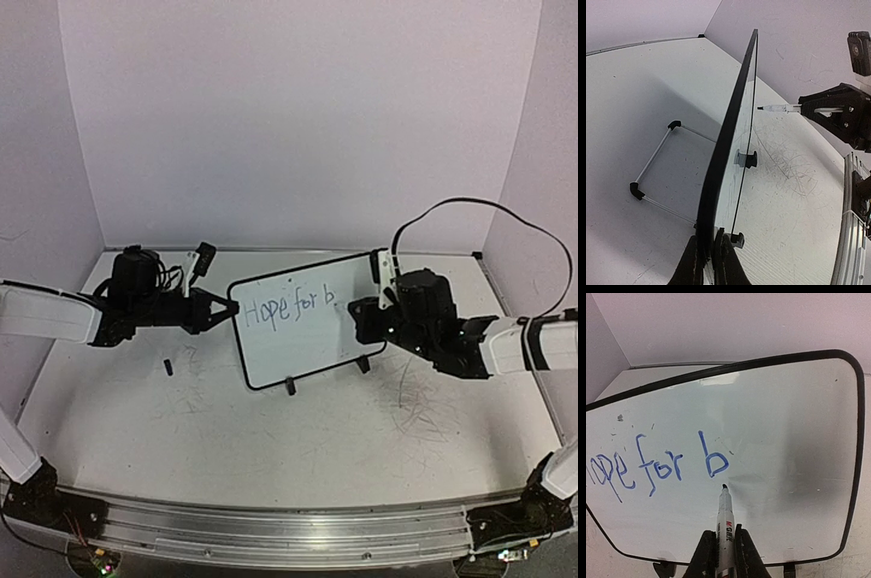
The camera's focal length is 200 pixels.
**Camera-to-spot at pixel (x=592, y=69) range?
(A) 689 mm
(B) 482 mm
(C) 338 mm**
C

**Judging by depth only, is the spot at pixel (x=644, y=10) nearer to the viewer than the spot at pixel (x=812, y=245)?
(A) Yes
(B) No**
B

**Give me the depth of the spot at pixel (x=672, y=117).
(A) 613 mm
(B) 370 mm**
B

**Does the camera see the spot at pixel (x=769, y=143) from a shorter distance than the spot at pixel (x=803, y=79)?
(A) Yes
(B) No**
A

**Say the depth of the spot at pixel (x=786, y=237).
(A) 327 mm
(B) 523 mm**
A

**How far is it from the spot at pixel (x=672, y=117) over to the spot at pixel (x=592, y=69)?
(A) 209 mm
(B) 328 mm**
A

